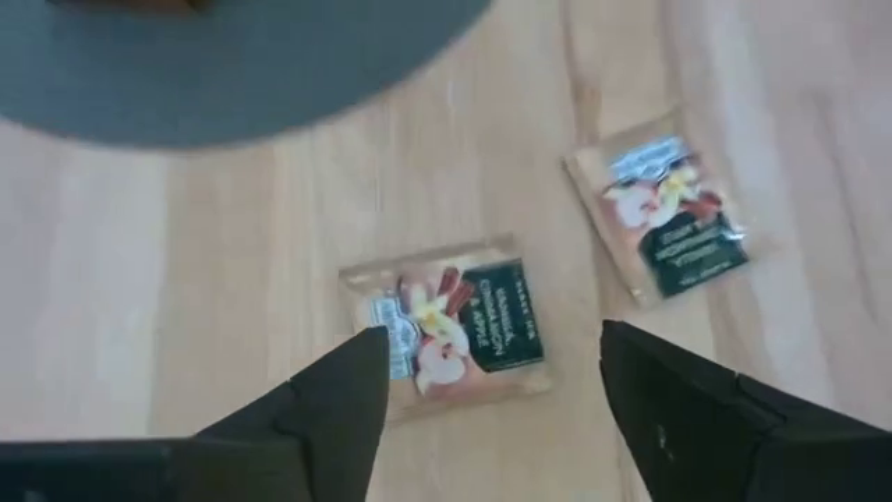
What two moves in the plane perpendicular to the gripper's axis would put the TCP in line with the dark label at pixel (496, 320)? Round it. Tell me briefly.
Move 1cm right and 4cm down.
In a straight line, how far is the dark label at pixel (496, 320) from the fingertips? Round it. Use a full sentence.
The dark label at pixel (496, 320) is located 8cm from the end effector's fingertips.
